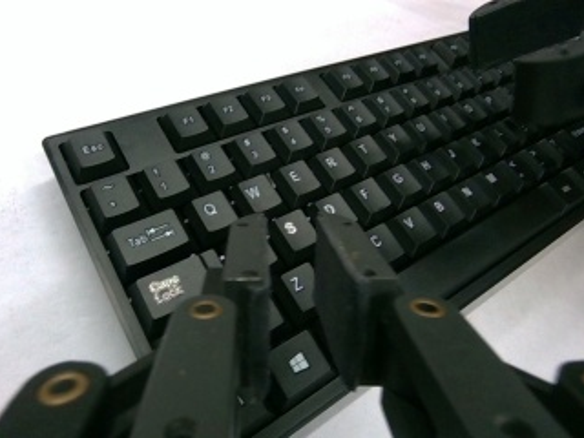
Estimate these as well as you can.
Tell which is farther away: the spot at (x=258, y=134) or the spot at (x=125, y=53). Answer: That would be the spot at (x=125, y=53).
which of the spot at (x=300, y=292) and the spot at (x=477, y=263) does the camera see from farther away Answer: That would be the spot at (x=477, y=263).
Can you measure the spot at (x=125, y=53) to the spot at (x=300, y=292)? Answer: ~153 millimetres
need distance the spot at (x=511, y=347) to the spot at (x=486, y=236) Answer: About 47 millimetres apart.
